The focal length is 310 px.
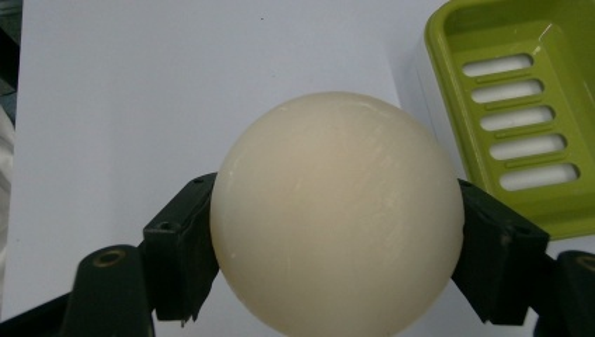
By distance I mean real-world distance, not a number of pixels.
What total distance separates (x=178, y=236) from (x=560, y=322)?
7.8 centimetres

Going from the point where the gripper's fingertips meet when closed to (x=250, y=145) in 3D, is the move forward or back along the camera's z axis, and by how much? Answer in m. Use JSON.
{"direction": "back", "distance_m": 0.037}

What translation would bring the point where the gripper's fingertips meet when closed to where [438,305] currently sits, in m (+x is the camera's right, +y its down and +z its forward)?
(0.064, 0.064, 0.044)

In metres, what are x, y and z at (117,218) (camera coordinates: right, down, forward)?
(-0.106, 0.030, 0.179)

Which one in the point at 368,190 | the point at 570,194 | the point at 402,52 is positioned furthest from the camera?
the point at 402,52

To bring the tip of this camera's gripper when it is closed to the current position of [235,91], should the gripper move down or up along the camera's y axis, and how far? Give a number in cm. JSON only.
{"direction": "up", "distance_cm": 5.6}

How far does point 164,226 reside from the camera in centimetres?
6.8

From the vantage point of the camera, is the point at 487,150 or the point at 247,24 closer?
the point at 487,150

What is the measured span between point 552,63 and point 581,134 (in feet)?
0.146

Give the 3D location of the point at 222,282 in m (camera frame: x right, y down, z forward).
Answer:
(-0.041, 0.062, 0.166)

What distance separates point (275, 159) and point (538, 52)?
7.76 inches

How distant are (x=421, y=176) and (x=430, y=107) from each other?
5.05 inches

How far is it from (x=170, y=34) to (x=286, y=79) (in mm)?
91

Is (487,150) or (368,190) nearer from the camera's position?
(368,190)

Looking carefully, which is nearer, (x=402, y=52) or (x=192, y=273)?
(x=192, y=273)

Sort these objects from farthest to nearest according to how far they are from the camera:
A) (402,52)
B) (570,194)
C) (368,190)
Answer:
(402,52)
(570,194)
(368,190)

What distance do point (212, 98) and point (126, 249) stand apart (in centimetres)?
14.4

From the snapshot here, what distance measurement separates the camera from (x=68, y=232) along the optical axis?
0.179 m

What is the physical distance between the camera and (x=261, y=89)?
0.196m

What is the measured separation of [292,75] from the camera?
7.77 inches

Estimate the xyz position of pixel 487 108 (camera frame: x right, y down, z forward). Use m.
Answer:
(0.112, -0.035, 0.178)

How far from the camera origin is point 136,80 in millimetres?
204

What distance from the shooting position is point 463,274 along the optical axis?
8.0 cm

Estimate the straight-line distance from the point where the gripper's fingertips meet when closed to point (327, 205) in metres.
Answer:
0.044

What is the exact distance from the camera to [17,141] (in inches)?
7.73

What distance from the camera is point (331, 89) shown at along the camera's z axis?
193 millimetres

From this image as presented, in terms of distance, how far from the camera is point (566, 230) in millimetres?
132
